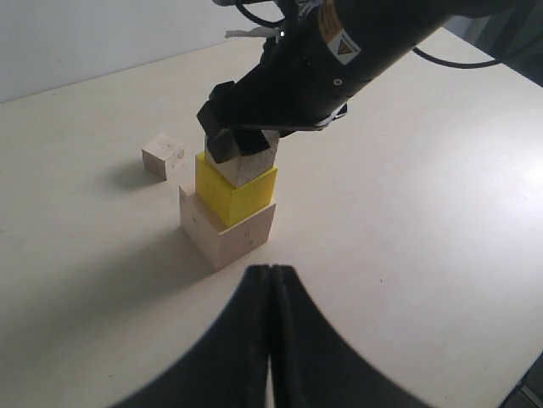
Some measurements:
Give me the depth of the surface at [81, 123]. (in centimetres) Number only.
62.2
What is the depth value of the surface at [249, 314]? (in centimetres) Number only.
8.8
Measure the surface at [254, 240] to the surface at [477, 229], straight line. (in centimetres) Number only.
31.6
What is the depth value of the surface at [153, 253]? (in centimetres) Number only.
49.5
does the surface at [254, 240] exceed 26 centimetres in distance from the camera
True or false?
True.
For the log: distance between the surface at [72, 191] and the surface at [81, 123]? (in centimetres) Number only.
13.1
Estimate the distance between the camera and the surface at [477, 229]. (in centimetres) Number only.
58.0
